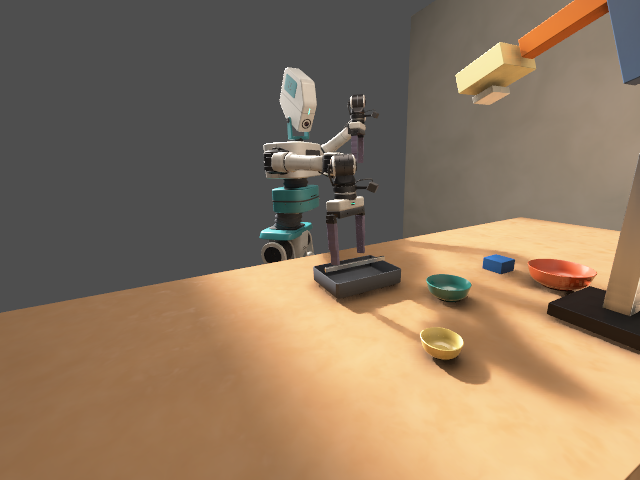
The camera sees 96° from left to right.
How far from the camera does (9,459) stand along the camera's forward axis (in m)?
0.381

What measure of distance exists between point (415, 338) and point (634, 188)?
50.6cm

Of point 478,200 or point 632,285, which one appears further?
point 478,200

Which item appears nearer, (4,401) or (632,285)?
(4,401)

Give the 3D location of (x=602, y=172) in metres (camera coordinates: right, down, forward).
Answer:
(1.791, -0.428, 1.826)

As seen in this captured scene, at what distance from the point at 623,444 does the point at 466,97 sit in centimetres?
284.7

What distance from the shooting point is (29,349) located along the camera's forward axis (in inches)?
24.35

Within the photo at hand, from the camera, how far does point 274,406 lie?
448 millimetres

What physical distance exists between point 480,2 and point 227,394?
3234 millimetres

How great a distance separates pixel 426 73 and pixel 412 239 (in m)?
2.408

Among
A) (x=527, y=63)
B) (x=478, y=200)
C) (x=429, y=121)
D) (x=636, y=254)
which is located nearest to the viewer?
(x=636, y=254)

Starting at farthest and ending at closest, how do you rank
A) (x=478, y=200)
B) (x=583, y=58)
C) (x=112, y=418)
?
(x=478, y=200) > (x=583, y=58) > (x=112, y=418)

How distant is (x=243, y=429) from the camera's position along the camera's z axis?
1.348ft

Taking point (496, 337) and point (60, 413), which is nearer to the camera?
point (60, 413)

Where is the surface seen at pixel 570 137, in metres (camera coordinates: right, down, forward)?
(1.693, -0.693, 1.947)

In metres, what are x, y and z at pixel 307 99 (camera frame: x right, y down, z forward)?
(-0.056, -0.632, 1.296)

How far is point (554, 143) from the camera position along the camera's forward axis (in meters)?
2.034

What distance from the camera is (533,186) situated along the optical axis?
7.201 feet

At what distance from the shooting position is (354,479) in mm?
341

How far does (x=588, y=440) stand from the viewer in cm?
37.6

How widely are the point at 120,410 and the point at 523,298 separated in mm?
905

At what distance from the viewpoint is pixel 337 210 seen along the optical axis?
0.774m

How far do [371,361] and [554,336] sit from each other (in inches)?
15.36
